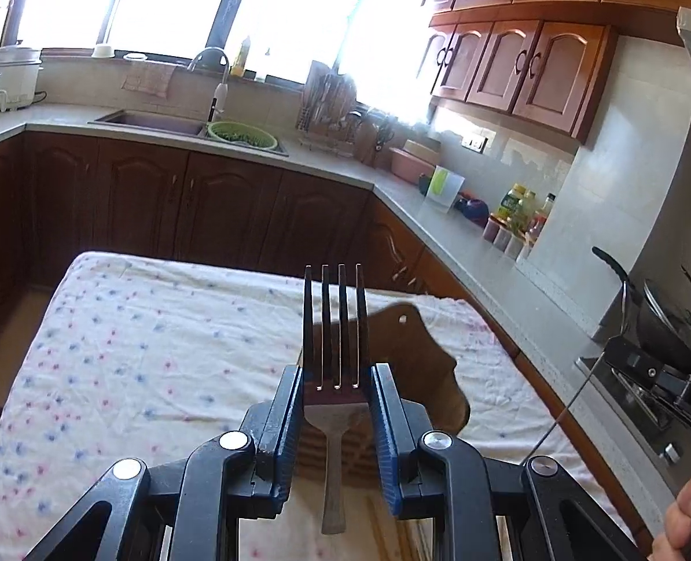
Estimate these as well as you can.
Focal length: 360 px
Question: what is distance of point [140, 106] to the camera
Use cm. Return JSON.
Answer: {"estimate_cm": 137.2}

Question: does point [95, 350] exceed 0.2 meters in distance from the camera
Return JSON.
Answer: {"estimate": true}

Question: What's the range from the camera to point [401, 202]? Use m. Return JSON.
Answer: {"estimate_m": 1.236}

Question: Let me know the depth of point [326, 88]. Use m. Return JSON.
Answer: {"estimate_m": 1.446}

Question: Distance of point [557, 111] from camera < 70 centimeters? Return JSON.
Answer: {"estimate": false}

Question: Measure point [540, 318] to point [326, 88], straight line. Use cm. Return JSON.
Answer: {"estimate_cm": 129.5}

